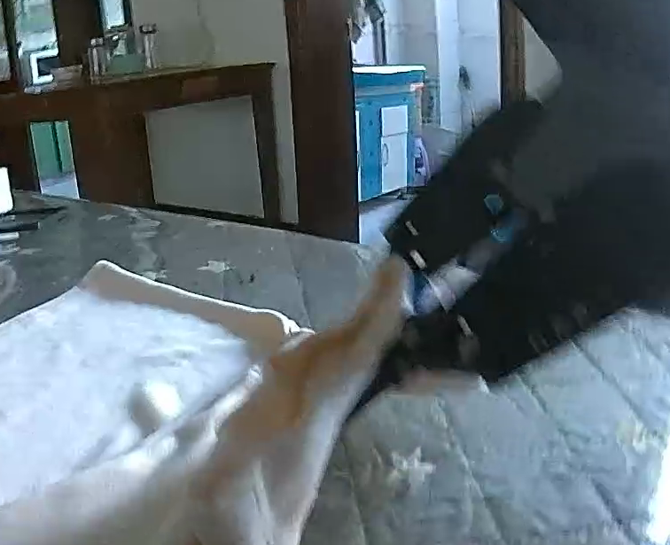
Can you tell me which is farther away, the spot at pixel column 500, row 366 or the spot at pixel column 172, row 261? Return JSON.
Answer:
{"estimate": "spot at pixel column 172, row 261"}
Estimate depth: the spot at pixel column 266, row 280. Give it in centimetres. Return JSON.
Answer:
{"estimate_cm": 48.1}
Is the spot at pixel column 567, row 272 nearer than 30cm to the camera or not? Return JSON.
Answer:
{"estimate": true}
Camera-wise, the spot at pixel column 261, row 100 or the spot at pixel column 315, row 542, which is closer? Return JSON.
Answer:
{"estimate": "spot at pixel column 315, row 542"}
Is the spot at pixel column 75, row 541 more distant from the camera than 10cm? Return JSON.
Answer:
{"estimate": true}
